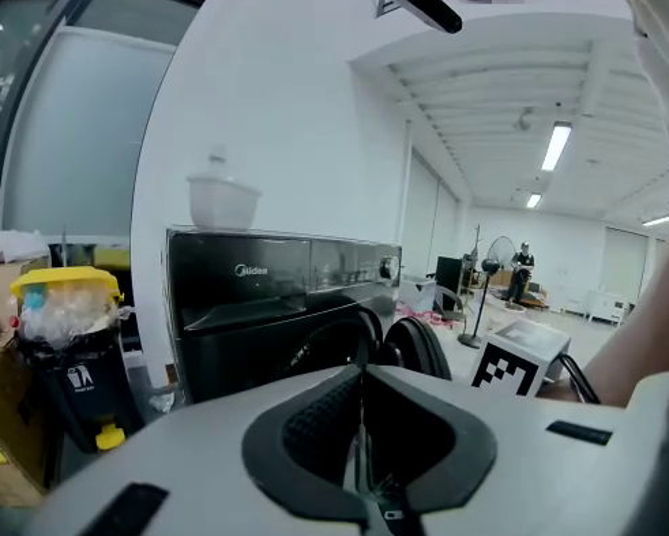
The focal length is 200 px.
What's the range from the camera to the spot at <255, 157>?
1076 mm
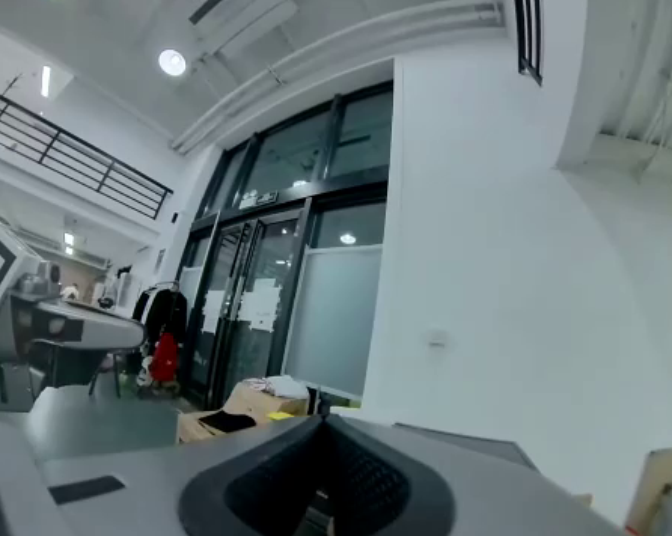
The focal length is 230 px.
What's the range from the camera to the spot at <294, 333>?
2022 mm
